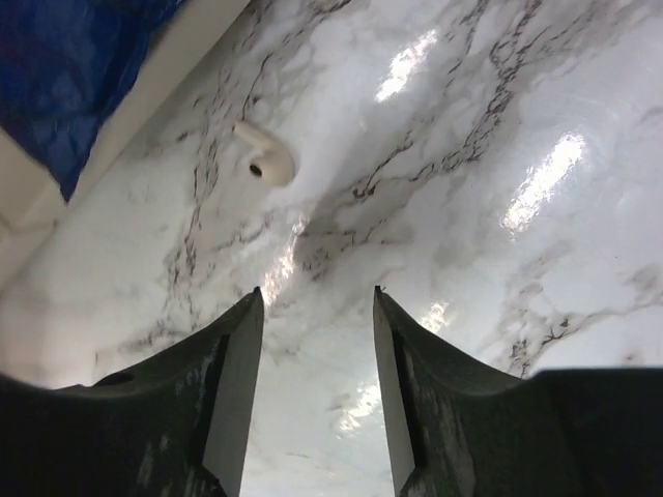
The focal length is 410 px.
(1) camera to the spot at (176,62) distance pls
A) 341 millimetres
B) 220 millimetres
C) 142 millimetres
Solution: C)
(2) What is the depth value of the spot at (278,239)?
A) 177 millimetres
B) 84 millimetres
Solution: A)
(3) camera to the spot at (38,305) distance pls
A) 208 millimetres
B) 344 millimetres
C) 572 millimetres
Solution: A)
(4) Estimate the camera's range to the spot at (205,78).
A) 40 millimetres
B) 80 millimetres
C) 162 millimetres
Solution: C)
(5) The spot at (138,246) or the spot at (489,70): which one is nearer the camera?
A) the spot at (489,70)
B) the spot at (138,246)
Solution: A)
(6) distance camera the spot at (63,110)
A) 129 millimetres
B) 222 millimetres
Solution: A)
(7) How far is the spot at (38,305) located from the spot at (205,78)?
A) 148 millimetres
B) 96 millimetres
Solution: A)
